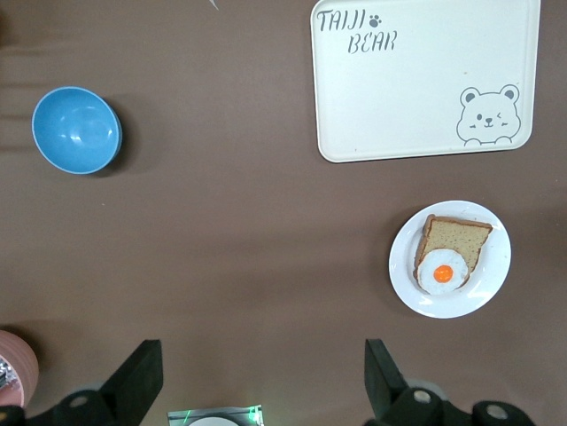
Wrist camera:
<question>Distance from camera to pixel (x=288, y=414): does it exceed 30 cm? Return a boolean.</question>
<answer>True</answer>
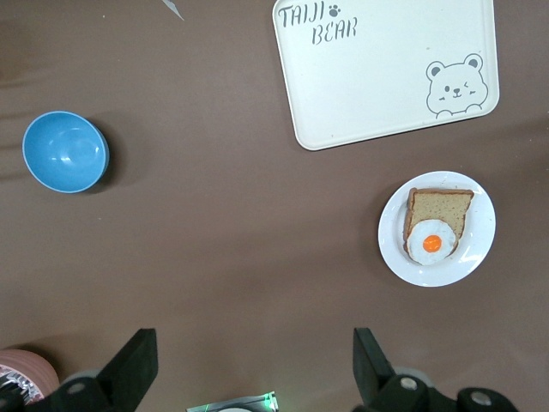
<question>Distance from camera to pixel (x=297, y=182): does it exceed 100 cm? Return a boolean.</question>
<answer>False</answer>
